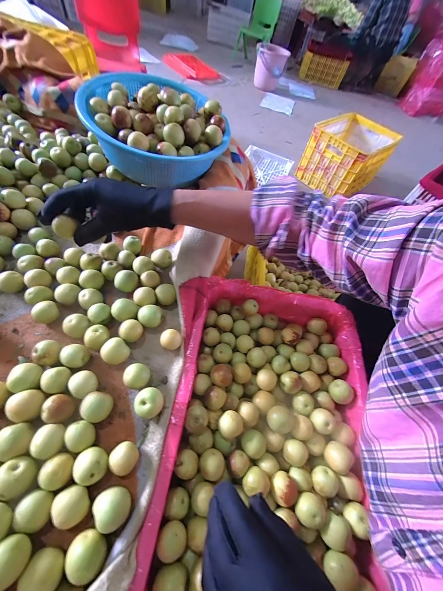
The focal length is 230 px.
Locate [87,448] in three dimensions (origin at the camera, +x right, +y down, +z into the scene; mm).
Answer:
(-143, 164, 246)

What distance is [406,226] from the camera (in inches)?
7.83

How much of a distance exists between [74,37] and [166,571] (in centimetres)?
120.3

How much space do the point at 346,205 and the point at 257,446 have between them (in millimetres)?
320

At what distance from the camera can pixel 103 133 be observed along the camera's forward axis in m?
0.36

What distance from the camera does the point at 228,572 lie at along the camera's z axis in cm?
16.1

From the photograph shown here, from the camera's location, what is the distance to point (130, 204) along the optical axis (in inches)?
11.29

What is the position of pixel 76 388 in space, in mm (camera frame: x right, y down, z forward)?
(-172, 111, 273)

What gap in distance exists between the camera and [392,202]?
0.780 feet

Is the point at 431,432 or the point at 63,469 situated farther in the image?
the point at 63,469

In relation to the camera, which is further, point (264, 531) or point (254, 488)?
point (254, 488)

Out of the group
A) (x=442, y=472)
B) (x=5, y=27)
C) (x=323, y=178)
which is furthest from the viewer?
(x=323, y=178)

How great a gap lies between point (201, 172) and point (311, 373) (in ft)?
1.36

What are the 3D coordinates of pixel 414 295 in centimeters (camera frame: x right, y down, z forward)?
(16.3, 0.0, 19.4)

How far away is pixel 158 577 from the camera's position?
235 mm

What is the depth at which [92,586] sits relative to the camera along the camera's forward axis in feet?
0.64

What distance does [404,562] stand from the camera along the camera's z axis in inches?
7.41

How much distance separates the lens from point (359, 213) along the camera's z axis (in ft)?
0.78

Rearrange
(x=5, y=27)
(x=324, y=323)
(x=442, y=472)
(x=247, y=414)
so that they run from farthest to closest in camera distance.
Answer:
1. (x=5, y=27)
2. (x=324, y=323)
3. (x=247, y=414)
4. (x=442, y=472)

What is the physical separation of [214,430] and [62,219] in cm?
35.0

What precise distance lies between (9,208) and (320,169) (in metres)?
1.43

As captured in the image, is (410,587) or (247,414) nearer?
(410,587)

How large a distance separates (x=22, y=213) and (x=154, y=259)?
9.70 inches
